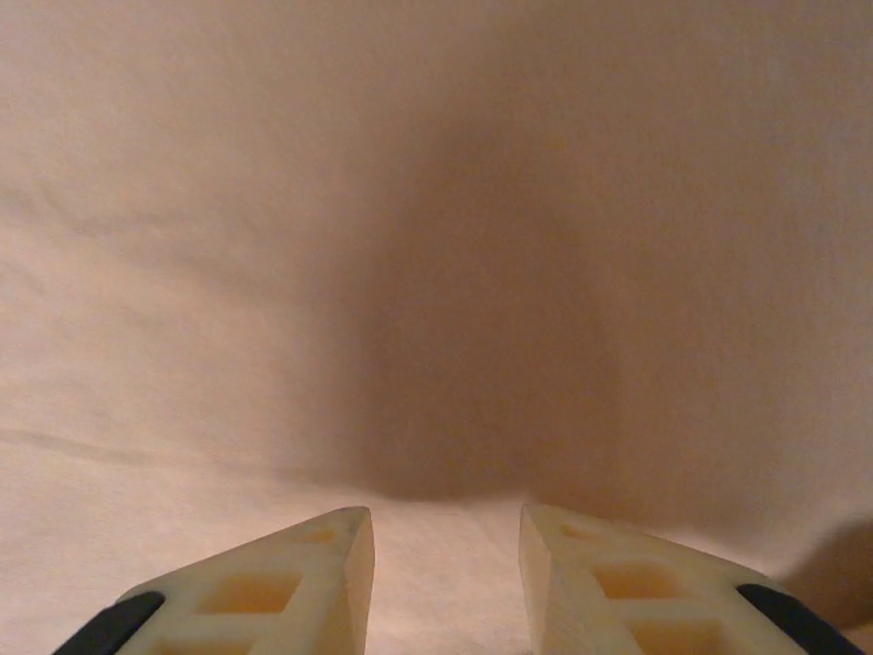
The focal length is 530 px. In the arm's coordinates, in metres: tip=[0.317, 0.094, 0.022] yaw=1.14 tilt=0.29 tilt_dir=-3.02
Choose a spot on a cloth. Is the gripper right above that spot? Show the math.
Cloth: at (438, 265)
Where the gripper would land: (454, 501)
Offset right in the picture ≈ -0.002 m
Offset up in the picture ≈ 0.045 m
Picture right, in the arm's axes = (cos(yaw), sin(yaw)) = (cos(1.14), sin(1.14)) = (0.418, 0.909)
Picture up, in the arm's axes = (-sin(yaw), cos(yaw)) = (-0.909, 0.418)
Move = offset right × picture right + offset up × picture up = -0.002 × (0.418, 0.909) + 0.045 × (-0.909, 0.418) = (-0.042, 0.017) m
Target = tip + move = (0.317, 0.094) + (-0.042, 0.017) = (0.275, 0.111) m
Distance to move = √((-0.042)² + 0.017²) = 0.045 m
Lined up (within 0.02 m)? 0.045 ≥ 0.02, so no
